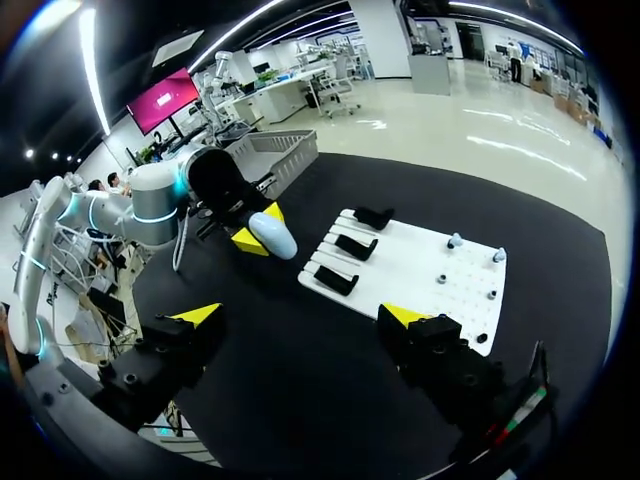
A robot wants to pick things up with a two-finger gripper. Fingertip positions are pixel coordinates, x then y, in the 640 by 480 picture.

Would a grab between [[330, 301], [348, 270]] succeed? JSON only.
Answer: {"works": true}

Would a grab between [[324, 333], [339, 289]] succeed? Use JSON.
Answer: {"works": false, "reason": "finger_hits_object"}

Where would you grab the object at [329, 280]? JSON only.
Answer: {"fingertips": [[331, 298], [343, 270]]}

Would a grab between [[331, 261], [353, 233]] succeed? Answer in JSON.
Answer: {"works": true}

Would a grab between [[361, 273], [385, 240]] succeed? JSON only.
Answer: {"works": true}

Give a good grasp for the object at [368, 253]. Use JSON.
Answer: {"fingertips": [[351, 262], [362, 240]]}

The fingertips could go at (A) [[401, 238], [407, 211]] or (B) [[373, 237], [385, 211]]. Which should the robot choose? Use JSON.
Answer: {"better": "B", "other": "slips"}

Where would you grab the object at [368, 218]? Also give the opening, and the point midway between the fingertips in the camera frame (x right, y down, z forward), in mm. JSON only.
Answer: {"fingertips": [[349, 218], [397, 233]], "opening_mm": 89, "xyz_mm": [103, -13, 328]}

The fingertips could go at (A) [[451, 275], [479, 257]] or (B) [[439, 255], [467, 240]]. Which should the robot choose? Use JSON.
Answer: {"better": "B", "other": "misses"}

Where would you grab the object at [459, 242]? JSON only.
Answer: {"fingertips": [[434, 242], [473, 251]]}

